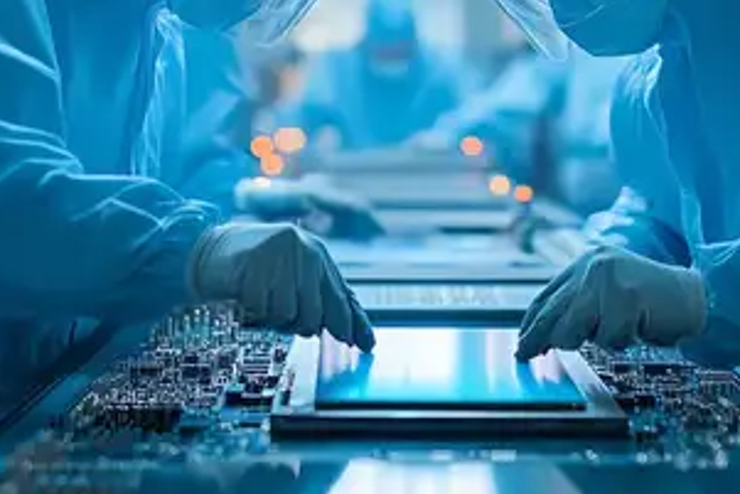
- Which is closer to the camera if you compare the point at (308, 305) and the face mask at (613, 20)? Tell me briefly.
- Going with the point at (308, 305).
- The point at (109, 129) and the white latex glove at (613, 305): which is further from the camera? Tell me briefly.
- That's the point at (109, 129).
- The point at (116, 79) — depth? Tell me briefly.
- It's roughly 1.6 metres from the lens.
